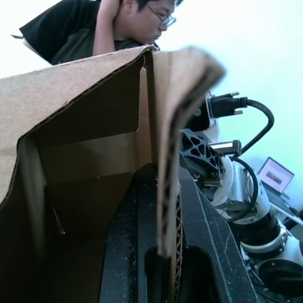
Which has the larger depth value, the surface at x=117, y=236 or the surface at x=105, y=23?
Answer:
surface at x=105, y=23
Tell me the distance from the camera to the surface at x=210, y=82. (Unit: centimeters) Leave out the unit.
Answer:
6.2
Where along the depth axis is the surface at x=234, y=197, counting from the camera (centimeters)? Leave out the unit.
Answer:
30.5
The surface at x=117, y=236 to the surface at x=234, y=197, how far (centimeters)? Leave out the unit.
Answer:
26.6
